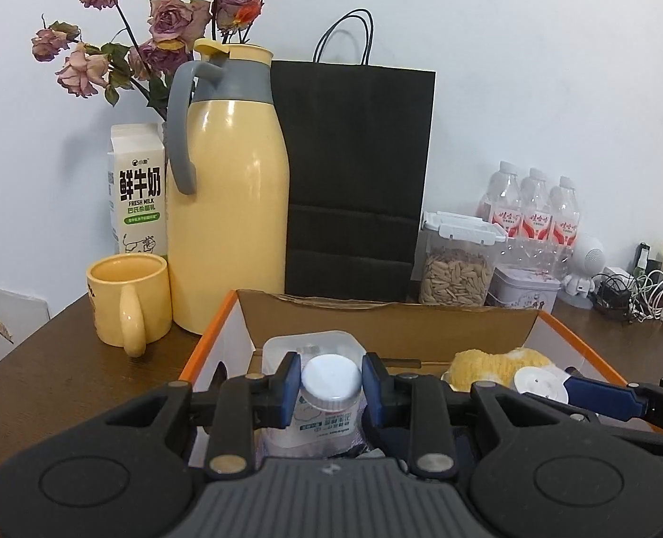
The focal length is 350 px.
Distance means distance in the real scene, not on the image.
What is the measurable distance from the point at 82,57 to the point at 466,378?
539 millimetres

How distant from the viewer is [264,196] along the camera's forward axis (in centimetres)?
35.0

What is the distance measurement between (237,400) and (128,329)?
25.0cm

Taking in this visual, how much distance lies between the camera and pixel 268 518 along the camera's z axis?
1.77 inches

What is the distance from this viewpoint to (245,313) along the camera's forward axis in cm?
33.2

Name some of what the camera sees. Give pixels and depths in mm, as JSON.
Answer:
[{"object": "yellow mug", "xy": [129, 304], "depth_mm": 288}, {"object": "small white-capped bottle", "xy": [328, 420], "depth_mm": 214}, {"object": "black paper bag", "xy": [354, 171], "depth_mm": 455}, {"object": "milk carton", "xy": [139, 195], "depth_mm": 410}, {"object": "disc", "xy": [535, 380], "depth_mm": 225}, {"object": "tin", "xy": [527, 287], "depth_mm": 469}]

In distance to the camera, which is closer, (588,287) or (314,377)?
(314,377)

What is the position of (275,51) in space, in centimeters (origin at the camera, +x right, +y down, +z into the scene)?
(-9.2, -35.7, 49.6)

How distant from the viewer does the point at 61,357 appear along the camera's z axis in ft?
0.94

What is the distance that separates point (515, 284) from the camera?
0.47 meters

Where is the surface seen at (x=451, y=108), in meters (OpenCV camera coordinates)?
(0.197, -0.265, 0.517)

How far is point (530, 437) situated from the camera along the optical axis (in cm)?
6.2

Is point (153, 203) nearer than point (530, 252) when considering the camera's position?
Yes

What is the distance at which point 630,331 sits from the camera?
0.46 metres

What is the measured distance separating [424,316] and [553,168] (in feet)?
1.44

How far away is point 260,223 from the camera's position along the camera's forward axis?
356 mm

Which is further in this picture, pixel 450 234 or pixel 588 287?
pixel 588 287

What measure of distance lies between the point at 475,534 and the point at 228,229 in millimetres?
333
